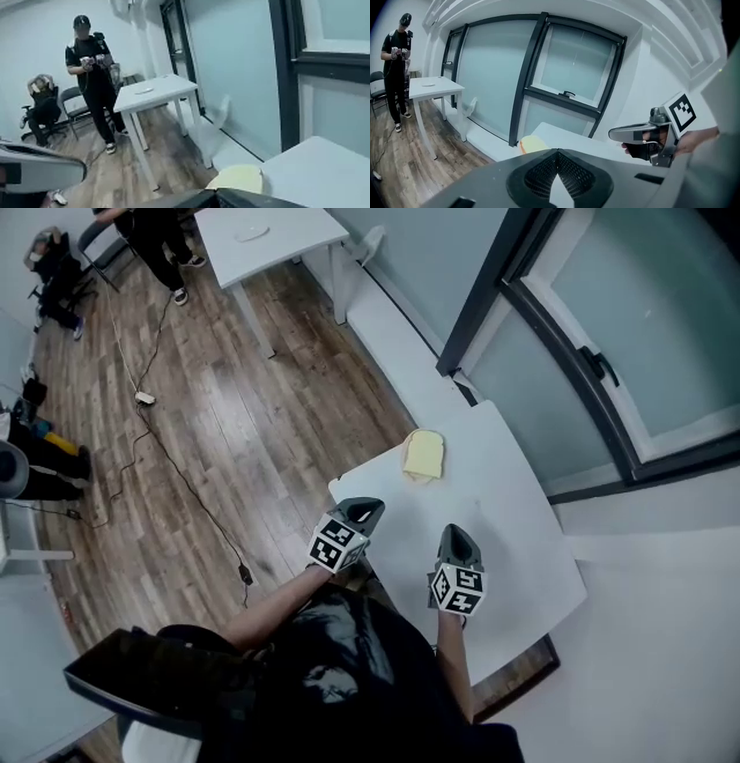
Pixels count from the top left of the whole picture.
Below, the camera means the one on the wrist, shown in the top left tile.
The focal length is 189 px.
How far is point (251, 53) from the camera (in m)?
1.277
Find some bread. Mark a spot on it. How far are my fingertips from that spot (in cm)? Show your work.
Where the fingertips would meet: at (202, 189), depth ≈ 10.7 cm
Bread: at (237, 176), depth ≈ 41.0 cm
Ahead = object depth - fingertip depth = 41.0 - 10.7 = 30.3 cm
Right of the fingertips ≈ 5.9 cm
Down from the fingertips ≈ 12.1 cm
Distance = √(ahead² + right² + down²) = √(30.3² + 5.9² + 12.1²) = 33.2 cm
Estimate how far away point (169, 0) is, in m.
2.448
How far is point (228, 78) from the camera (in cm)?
168.3
